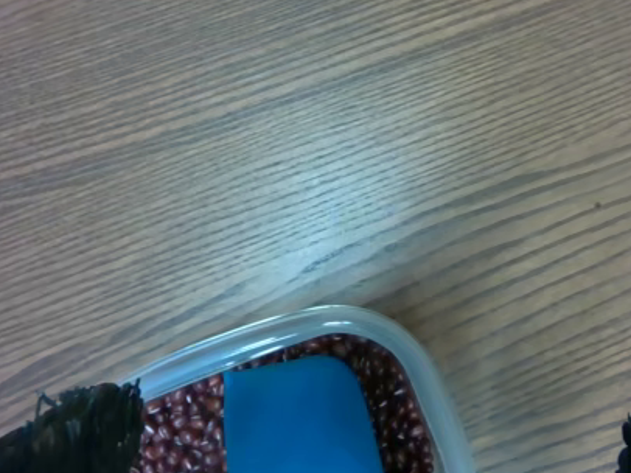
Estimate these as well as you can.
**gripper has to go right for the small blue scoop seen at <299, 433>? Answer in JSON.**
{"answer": false}

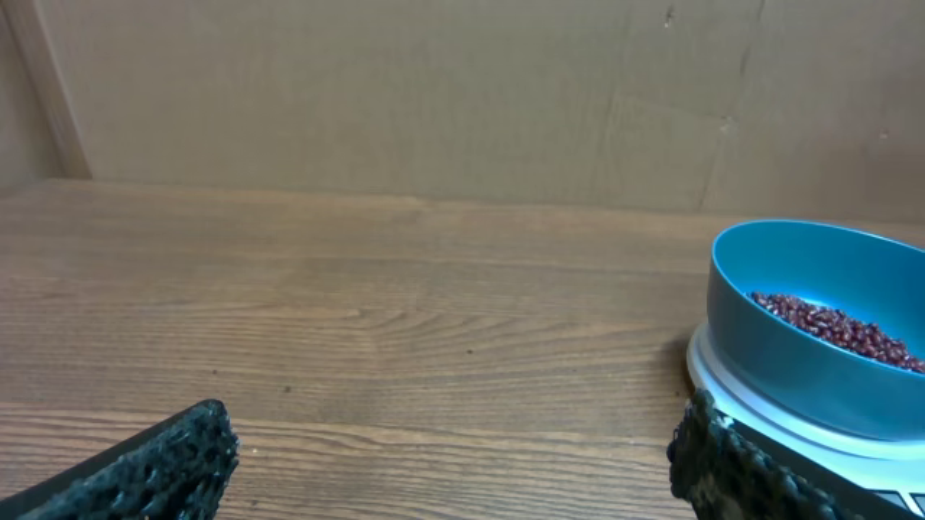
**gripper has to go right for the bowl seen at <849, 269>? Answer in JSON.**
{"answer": true}

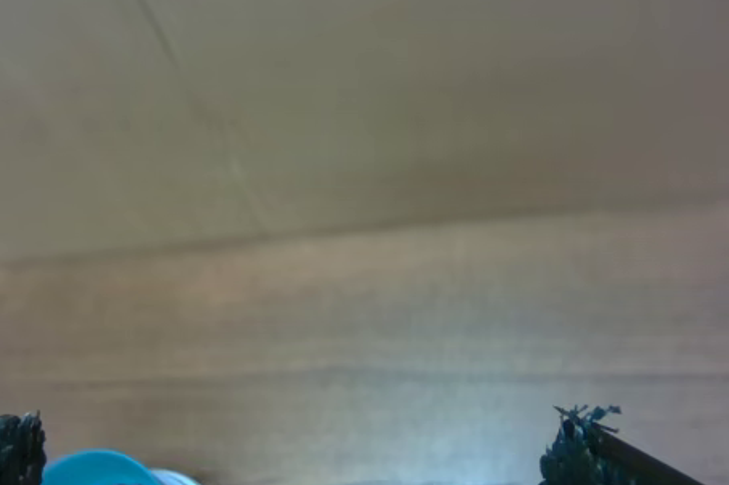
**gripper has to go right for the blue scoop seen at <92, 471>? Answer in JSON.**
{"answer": false}

